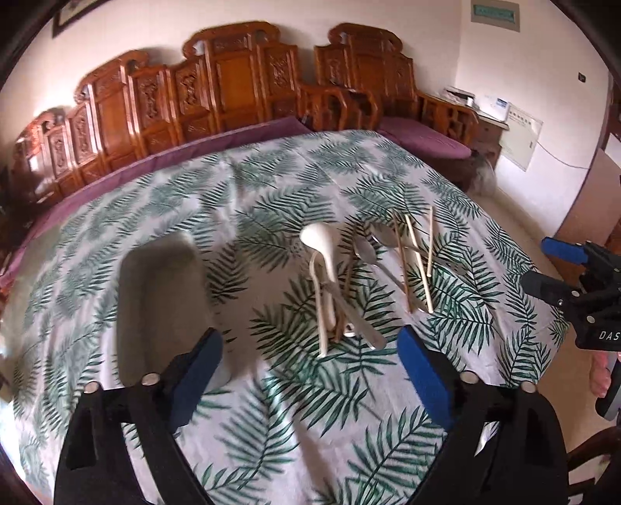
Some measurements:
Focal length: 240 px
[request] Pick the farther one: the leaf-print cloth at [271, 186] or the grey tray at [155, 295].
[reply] The leaf-print cloth.
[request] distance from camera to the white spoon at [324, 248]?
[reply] 31.1 centimetres.
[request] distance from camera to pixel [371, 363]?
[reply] 23.3 centimetres.
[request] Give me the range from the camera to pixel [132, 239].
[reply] 36.5 centimetres.
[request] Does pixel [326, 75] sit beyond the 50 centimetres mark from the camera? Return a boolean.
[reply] True
